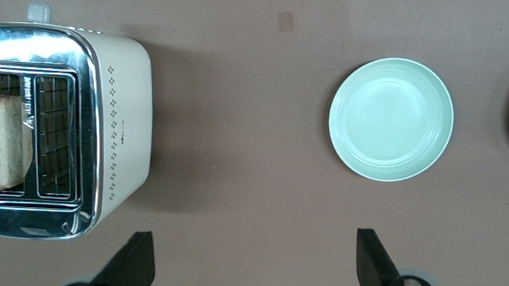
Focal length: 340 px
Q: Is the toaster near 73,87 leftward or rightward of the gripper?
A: left
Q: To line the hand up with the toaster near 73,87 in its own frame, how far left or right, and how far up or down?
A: left by 8.4 inches, then up by 2.6 inches
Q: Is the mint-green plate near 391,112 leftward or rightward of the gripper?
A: right
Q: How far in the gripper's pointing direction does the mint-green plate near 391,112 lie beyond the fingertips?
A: 15.5 inches
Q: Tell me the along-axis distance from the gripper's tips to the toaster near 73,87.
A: 8.4 inches
